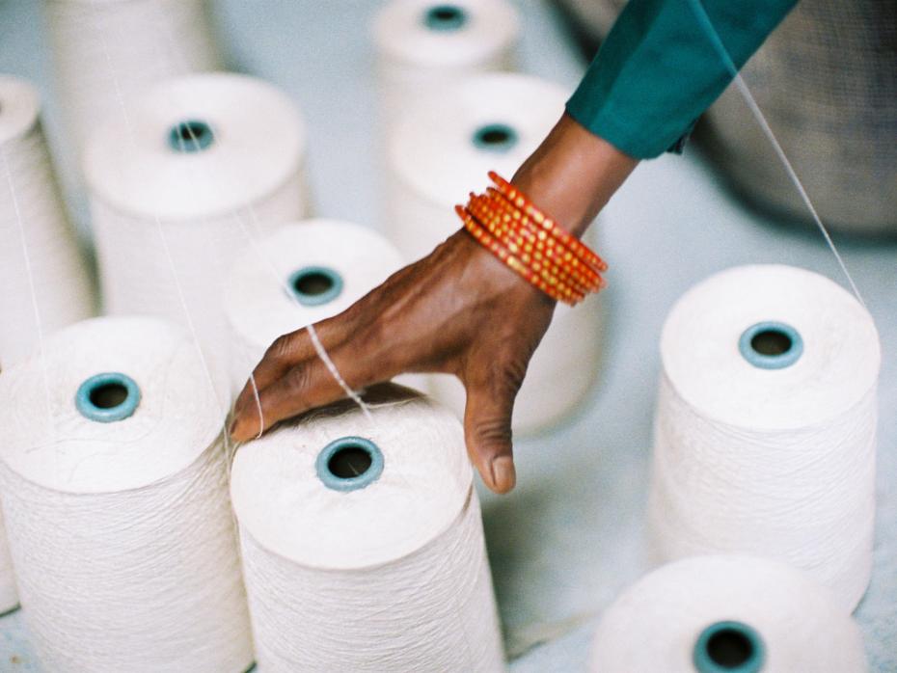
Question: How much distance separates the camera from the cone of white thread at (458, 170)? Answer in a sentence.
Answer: As far as I can tell, the cone of white thread at (458, 170) is 104.7 cm from the camera.

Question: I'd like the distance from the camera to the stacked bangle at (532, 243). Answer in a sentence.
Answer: Along the camera's viewing axis, the stacked bangle at (532, 243) is 82.0 cm out.

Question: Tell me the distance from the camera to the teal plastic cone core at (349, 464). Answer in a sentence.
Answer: The teal plastic cone core at (349, 464) sits 83.9 cm from the camera.

